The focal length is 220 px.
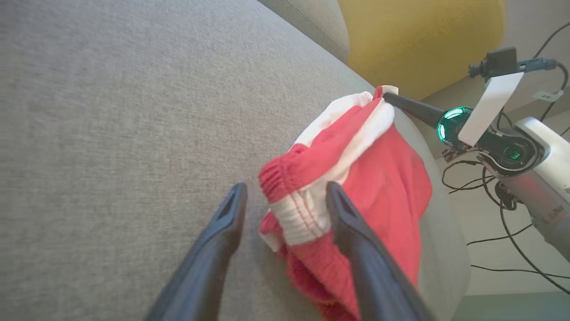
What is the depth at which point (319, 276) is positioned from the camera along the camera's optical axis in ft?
0.343

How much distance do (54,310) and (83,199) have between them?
3.9 cm

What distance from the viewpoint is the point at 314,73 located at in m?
0.263

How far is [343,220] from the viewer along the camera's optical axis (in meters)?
0.083

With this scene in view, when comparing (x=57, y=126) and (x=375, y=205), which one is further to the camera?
(x=375, y=205)

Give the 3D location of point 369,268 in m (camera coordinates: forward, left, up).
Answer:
(0.068, -0.026, -0.031)

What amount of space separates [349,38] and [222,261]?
29.83 inches

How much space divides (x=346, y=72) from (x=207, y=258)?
0.367 m

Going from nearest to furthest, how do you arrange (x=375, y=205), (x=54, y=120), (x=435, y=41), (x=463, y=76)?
(x=54, y=120), (x=375, y=205), (x=435, y=41), (x=463, y=76)

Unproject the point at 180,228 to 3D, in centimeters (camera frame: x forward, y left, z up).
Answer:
(10.4, 5.0, -2.8)

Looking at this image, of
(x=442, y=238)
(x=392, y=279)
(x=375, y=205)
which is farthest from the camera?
(x=442, y=238)

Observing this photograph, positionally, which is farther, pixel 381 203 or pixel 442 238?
pixel 442 238

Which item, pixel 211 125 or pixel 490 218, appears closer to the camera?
pixel 211 125

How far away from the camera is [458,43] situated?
542 millimetres

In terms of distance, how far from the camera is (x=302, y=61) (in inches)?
10.07

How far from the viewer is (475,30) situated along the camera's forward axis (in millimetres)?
514

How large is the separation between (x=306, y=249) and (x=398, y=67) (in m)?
0.665

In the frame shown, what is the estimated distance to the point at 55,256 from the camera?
0.240ft

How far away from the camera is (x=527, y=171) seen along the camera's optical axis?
0.216 metres

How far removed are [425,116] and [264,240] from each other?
0.255 m

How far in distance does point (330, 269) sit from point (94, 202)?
0.108 m

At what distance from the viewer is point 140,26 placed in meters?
0.128

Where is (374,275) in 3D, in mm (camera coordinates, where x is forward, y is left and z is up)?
(65, -27, -32)
